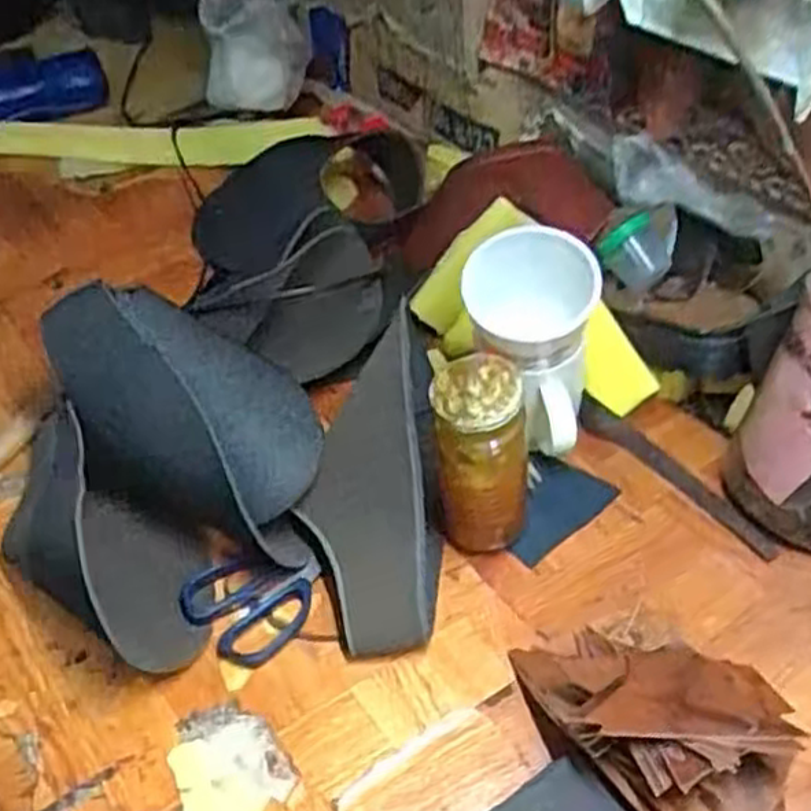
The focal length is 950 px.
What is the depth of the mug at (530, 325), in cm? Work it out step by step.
Edge pixels: (568, 233), (533, 452)
Real size ≈ 16.1 cm
Size in the image = sqrt((568 - 533)^2 + (452 - 233)^2) = 222 px
Depth = focal length * real size / size in the image = 950 * 16.1 / 222 = 68.9 cm
